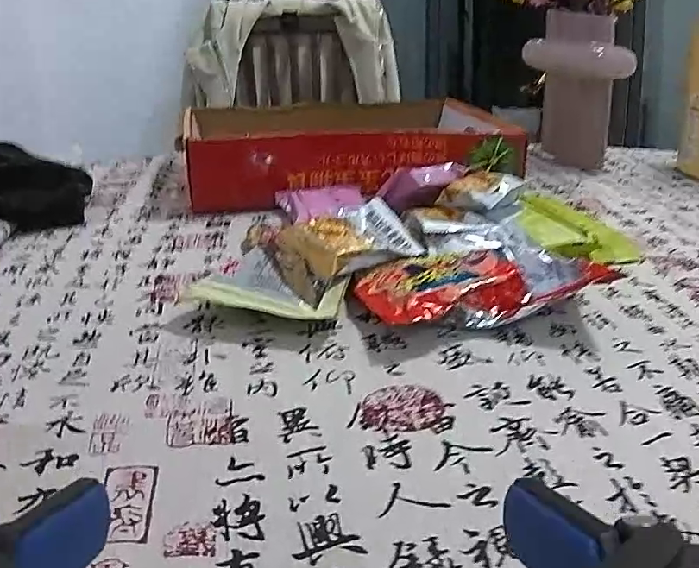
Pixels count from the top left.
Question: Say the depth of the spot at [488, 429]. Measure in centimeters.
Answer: Close to 27.4 cm.

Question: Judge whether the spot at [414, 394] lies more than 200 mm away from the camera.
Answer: yep

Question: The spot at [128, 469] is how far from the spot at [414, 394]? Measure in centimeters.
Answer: Around 13.5 cm, point to point.

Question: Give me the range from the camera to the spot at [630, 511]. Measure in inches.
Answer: Approximately 8.8 in.

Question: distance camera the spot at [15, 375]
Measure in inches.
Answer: Looks like 12.0 in.

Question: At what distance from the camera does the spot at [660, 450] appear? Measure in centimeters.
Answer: It's about 25.8 cm away.

